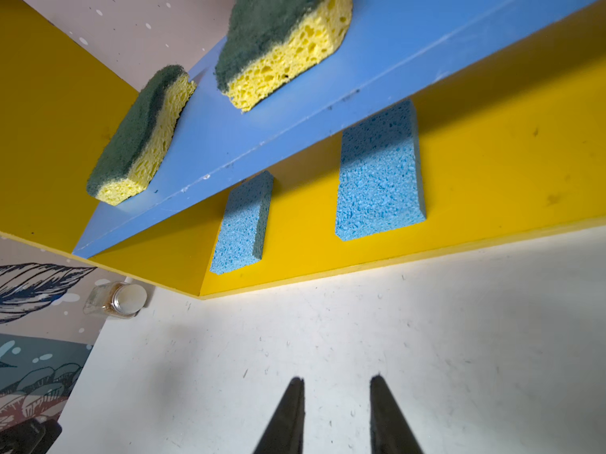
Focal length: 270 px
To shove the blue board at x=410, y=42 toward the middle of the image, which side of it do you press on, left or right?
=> right
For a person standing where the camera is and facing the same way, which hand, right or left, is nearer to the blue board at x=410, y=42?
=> right
